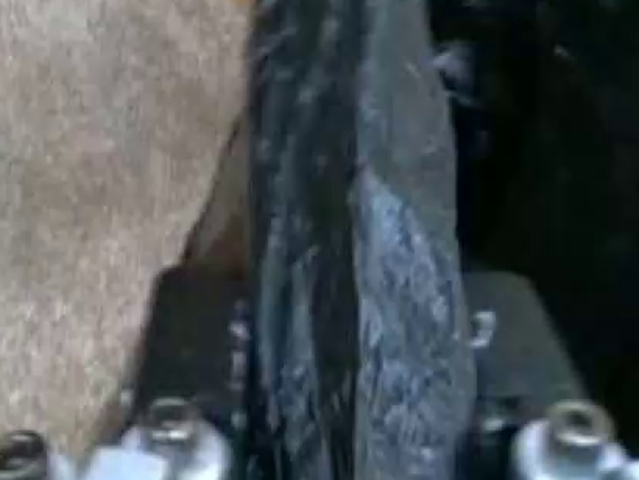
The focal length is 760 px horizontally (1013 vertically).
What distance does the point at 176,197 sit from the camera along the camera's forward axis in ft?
1.450

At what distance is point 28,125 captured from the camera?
0.409m

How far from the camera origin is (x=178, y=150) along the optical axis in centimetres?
45.5

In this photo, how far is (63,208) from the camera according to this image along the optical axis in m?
0.399

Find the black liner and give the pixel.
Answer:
[365,222]

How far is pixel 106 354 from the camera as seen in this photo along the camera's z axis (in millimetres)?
379

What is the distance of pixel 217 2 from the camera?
20.76 inches

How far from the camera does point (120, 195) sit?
0.421 m
